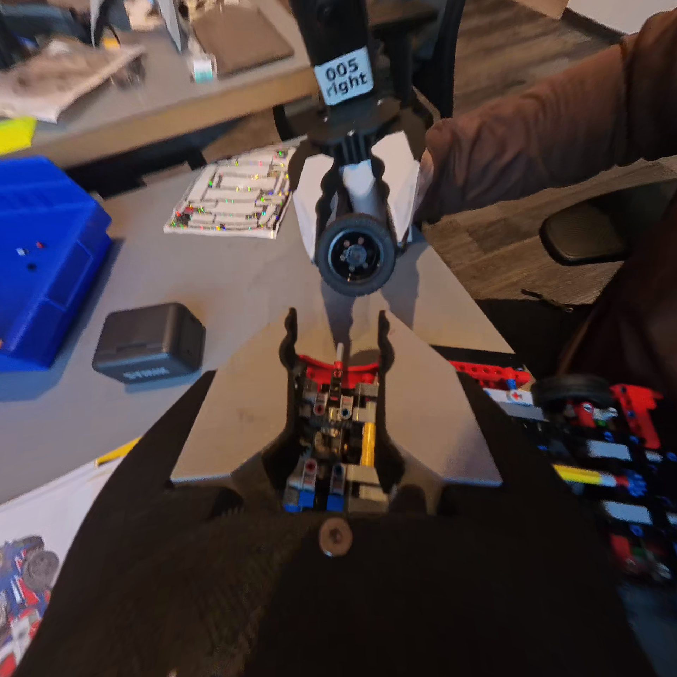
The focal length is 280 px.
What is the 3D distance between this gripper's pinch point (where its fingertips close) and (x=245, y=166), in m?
0.389

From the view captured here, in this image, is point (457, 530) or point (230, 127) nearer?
point (457, 530)

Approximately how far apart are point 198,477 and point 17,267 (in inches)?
20.24

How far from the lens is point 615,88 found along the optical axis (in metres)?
0.256

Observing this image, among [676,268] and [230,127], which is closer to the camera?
[676,268]

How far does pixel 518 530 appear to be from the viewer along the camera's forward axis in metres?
0.054

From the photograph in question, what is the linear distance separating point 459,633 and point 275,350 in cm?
8.2

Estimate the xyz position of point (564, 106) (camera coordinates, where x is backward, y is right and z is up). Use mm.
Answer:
(-274, 218, 224)

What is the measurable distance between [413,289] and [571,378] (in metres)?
0.157

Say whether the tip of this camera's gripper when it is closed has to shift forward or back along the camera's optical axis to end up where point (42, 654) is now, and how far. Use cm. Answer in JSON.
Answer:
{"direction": "back", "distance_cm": 11.1}

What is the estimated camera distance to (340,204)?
24.4 cm

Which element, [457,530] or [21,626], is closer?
[457,530]

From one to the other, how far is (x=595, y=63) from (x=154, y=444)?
0.441 meters

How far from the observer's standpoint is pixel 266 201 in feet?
1.270

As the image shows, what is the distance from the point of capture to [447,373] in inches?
3.60

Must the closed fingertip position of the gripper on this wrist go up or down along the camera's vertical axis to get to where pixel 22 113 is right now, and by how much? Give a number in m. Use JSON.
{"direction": "up", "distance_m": 0.271}

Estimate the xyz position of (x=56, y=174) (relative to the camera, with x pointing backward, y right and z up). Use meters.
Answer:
(-0.312, -0.309, 0.180)

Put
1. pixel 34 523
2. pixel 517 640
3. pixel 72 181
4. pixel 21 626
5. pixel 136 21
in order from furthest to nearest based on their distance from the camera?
1. pixel 136 21
2. pixel 72 181
3. pixel 34 523
4. pixel 21 626
5. pixel 517 640

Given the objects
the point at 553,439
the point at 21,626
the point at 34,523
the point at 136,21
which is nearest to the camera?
the point at 553,439

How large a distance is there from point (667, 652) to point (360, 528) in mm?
202

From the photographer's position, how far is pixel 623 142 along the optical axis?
10.93 inches

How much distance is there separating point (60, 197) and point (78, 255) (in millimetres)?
85

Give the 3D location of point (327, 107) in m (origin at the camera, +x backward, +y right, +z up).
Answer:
(-0.238, -0.009, 0.194)

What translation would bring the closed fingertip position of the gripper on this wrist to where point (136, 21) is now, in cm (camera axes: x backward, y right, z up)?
(-37.9, -37.7, 57.8)

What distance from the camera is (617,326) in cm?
22.9

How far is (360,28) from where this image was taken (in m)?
0.186

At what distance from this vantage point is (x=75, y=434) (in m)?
0.262
